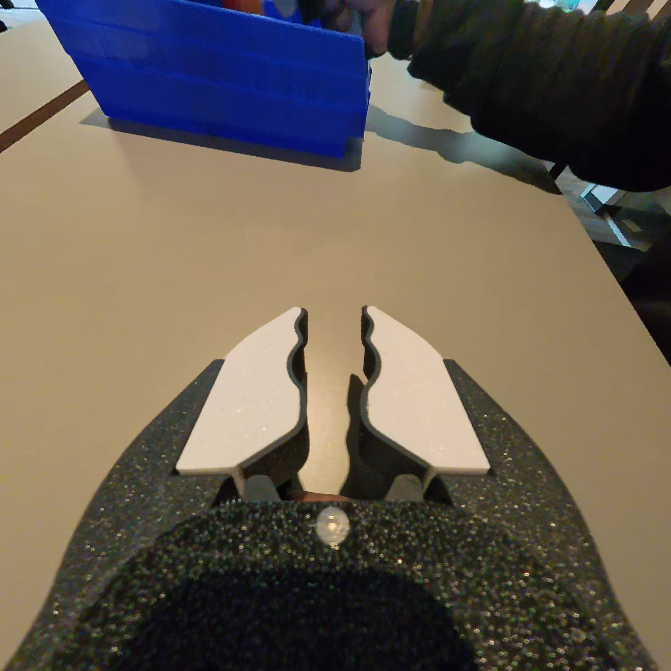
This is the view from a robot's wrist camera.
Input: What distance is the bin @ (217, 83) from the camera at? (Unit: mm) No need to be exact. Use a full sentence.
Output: As far as I can tell, the bin @ (217, 83) is 270 millimeters from the camera.
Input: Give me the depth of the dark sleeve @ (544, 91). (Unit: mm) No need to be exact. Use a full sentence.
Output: The dark sleeve @ (544, 91) sits 287 millimeters from the camera.
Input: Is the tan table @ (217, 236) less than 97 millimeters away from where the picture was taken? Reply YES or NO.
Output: NO
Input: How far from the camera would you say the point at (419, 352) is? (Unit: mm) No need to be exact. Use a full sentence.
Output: The distance from the camera to the point at (419, 352) comes out to 100 millimeters.
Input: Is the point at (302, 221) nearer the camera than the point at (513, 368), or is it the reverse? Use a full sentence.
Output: Of the point at (302, 221) and the point at (513, 368), the lower depth value goes to the point at (513, 368).
